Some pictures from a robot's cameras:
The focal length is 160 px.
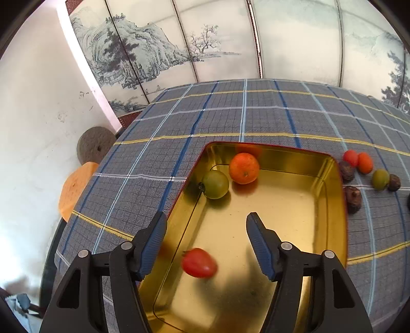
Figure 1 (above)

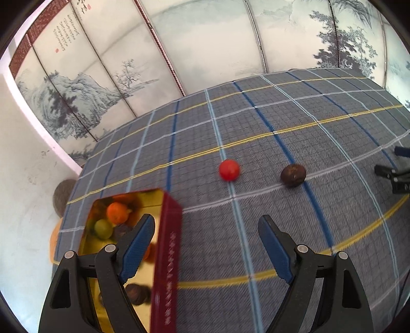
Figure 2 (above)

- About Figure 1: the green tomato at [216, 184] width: 0.03 m
